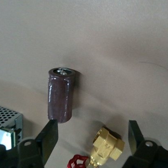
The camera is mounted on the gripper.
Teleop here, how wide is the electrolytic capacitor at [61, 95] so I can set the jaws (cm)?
Roughly 2.8cm.

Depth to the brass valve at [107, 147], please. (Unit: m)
Looks like 0.185m.

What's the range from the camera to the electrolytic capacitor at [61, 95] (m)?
The depth is 0.180m.

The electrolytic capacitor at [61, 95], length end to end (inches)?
It comes to about 2.6in.

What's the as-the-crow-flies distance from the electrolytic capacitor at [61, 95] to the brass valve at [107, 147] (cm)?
Just about 8.1cm.

